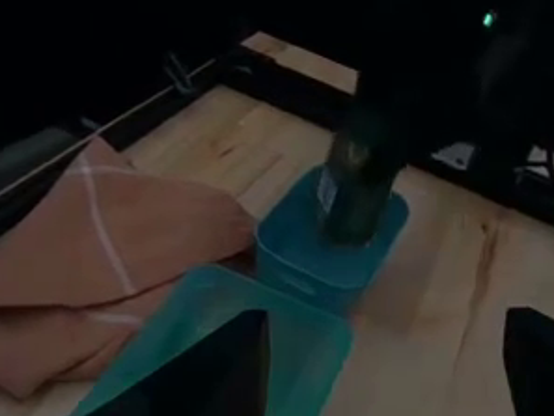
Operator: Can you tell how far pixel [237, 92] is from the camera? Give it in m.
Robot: 0.789 meters
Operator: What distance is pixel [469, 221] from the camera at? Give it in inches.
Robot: 26.2 inches
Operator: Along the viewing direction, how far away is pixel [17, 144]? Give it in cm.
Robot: 190.1 centimeters
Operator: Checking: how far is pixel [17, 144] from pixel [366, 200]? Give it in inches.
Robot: 66.6 inches
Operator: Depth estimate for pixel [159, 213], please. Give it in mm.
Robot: 537 millimeters
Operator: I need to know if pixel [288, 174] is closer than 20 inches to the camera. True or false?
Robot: false
